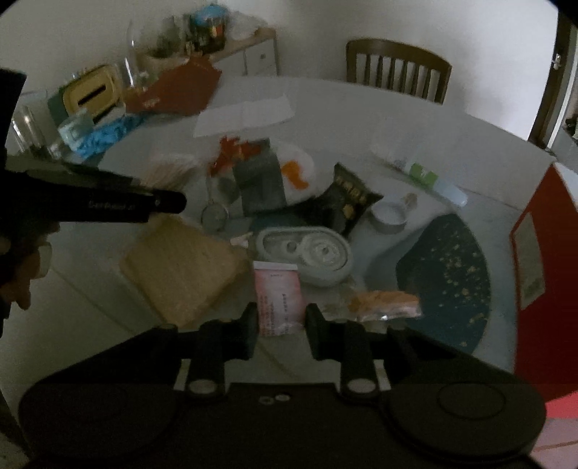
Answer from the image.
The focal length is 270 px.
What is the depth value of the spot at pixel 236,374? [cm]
17.5 centimeters
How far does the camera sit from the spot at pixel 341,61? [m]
0.957 meters
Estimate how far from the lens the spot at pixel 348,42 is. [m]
0.842 meters
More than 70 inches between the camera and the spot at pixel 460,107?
no
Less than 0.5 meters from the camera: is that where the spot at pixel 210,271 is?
yes
